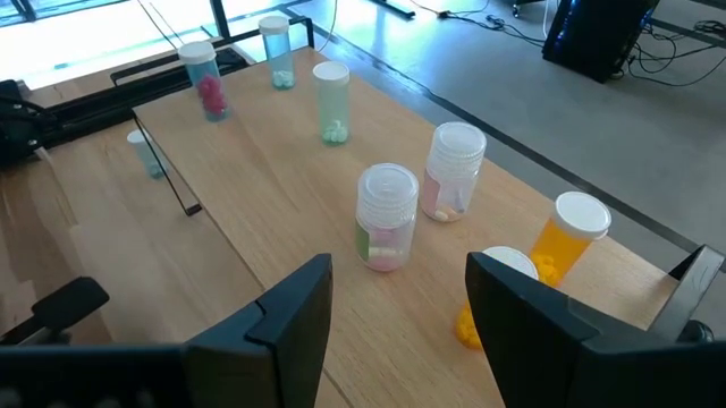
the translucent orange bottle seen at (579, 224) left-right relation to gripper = right
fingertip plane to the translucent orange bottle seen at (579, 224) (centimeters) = 7
